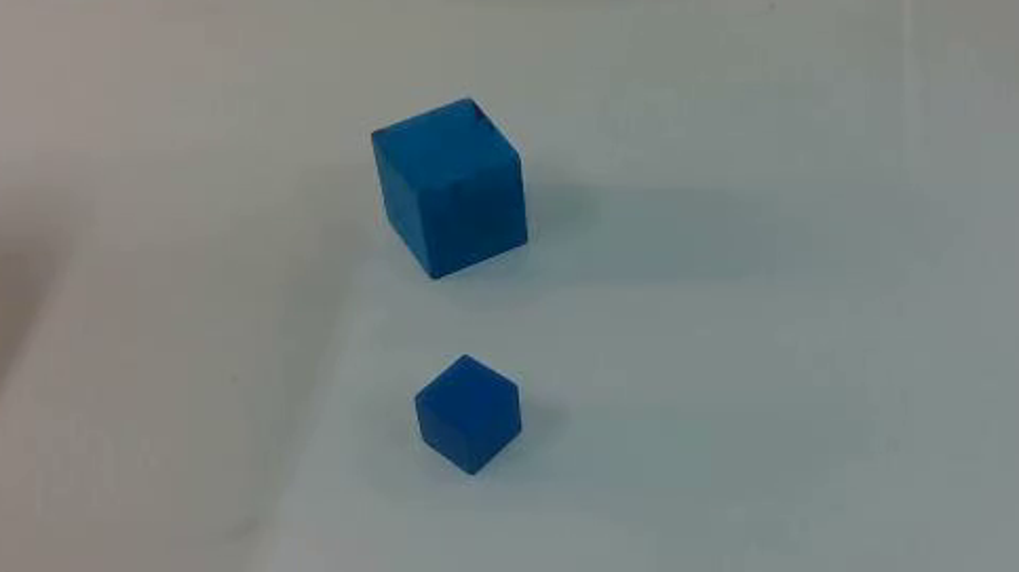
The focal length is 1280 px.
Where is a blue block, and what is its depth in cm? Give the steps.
Pixel: (452, 188)
Edges: (424, 112), (481, 260)
Apparent size = √((481 - 424)² + (260 - 112)²) = 159 px
Actual size ≈ 6.7 cm
Depth = focal length · actual size / apparent size = 1280 · 6.7 / 159 = 53.9 cm
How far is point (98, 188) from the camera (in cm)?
61.6
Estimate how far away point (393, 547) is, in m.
0.475
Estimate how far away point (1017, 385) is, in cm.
51.9
